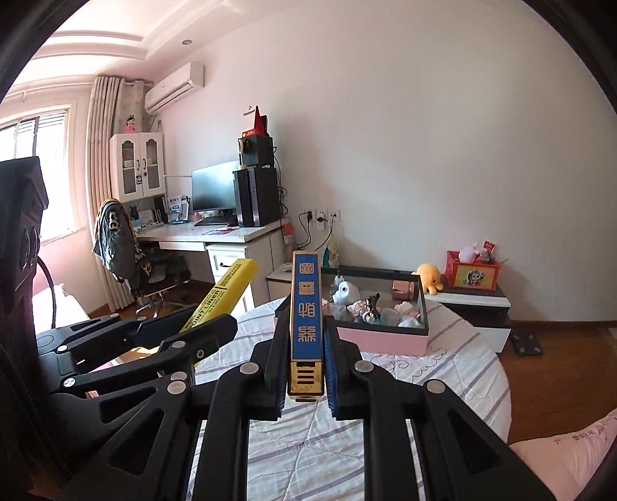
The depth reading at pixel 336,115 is 1.31 m.
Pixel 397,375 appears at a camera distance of 0.32 m.
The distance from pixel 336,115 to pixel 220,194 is 1.00 m.
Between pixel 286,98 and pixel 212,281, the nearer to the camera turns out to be pixel 286,98.
